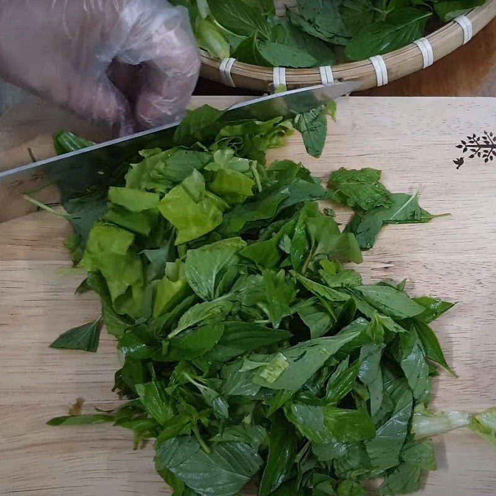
1. The white zip tie on tray seen at x=425, y=51 — depth? Answer in a sentence.
The white zip tie on tray seen at x=425, y=51 sits 52.2cm from the camera.
2. Point x=426, y=274 — depth? Answer in a sentence.
Point x=426, y=274 sits 49.5cm from the camera.
3. The green leafy herb seen at x=80, y=337 — depth? Answer in a sentence.
The green leafy herb seen at x=80, y=337 sits 48.1cm from the camera.
4. The basil leaf seen at x=388, y=33 — depth? Answer in a sentence.
The basil leaf seen at x=388, y=33 sits 54.3cm from the camera.
5. The herb stem seen at x=44, y=206 — depth? Answer in a sentence.
The herb stem seen at x=44, y=206 sits 48.2cm from the camera.
